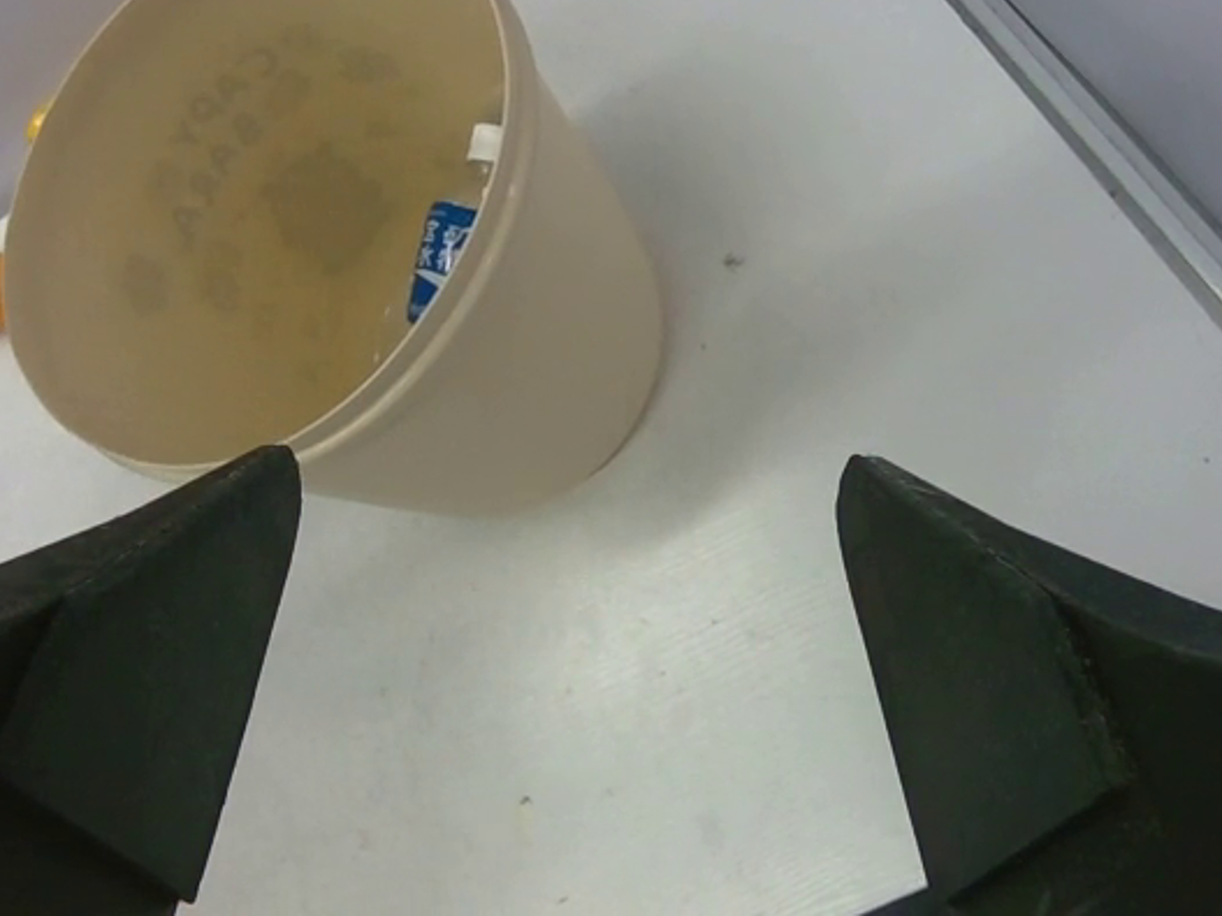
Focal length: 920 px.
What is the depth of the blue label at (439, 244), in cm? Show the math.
True size ≈ 6.4 cm
Endpoints: (408, 314), (457, 204)
Size in pixels = √((457 − 408)² + (314 − 204)²) = 120 px
Distance = focal length × true size / size in pixels = 920 × 6.4 / 120 = 49.1 cm
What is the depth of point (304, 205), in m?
0.509
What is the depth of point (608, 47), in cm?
58.9
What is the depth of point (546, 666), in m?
0.493
